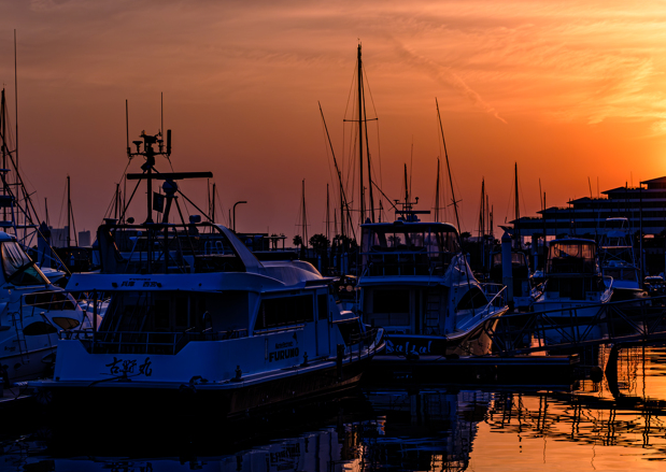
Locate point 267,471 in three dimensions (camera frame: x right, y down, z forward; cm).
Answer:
(-119, 422, 1952)

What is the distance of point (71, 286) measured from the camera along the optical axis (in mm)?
22869

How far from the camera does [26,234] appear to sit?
42.0m

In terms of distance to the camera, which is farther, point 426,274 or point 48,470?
point 426,274

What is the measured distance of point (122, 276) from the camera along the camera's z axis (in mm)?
22555

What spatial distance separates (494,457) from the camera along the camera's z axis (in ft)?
68.4

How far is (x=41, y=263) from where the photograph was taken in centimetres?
4193

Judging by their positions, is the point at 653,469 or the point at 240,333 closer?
the point at 653,469

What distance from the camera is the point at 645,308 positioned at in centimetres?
5157

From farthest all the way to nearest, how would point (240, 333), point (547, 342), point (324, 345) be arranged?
point (547, 342) → point (324, 345) → point (240, 333)

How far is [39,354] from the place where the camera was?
88.6 ft

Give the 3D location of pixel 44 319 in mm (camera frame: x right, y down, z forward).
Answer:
(-7446, 2177, 27557)

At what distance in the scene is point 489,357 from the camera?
3193 centimetres

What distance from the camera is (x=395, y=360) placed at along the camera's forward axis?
3170cm

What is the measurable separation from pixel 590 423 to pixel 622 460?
4497 mm

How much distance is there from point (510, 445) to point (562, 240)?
88.4ft

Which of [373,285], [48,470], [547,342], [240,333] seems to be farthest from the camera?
[547,342]

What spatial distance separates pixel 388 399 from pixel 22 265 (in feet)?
34.2

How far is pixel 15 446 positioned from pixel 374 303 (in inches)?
624

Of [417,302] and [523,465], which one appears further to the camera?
[417,302]

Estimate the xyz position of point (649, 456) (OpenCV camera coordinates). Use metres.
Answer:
(5.85, 4.08, 20.68)

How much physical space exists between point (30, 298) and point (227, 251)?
5204mm

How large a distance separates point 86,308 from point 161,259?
4.38m
